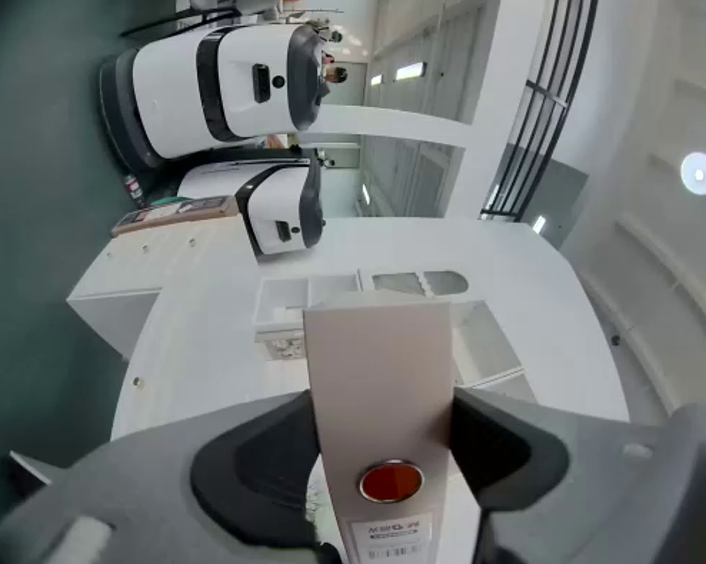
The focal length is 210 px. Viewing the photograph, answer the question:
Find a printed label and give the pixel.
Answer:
(396, 540)

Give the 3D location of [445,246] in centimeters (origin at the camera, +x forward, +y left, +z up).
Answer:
(186.9, -84.9, 34.0)

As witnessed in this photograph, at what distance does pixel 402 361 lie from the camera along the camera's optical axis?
0.249ft

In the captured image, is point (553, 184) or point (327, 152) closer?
point (553, 184)

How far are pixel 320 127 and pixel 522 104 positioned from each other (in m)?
2.184

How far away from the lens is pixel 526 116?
5.212ft

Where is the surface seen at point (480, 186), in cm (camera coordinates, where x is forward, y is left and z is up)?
(203.8, -140.0, 109.9)

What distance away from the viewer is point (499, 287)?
147.7 centimetres

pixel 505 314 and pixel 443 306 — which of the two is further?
pixel 505 314

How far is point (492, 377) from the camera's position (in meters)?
0.738

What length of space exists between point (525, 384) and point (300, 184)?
1563 mm

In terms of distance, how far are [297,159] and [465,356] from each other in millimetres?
1597

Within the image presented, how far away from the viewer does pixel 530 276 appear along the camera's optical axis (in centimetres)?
161.1

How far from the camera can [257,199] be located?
1.170 metres

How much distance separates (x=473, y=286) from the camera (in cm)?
110.6

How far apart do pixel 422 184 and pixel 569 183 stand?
2.680 metres

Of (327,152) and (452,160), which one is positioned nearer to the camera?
(452,160)

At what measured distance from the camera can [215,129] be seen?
830mm
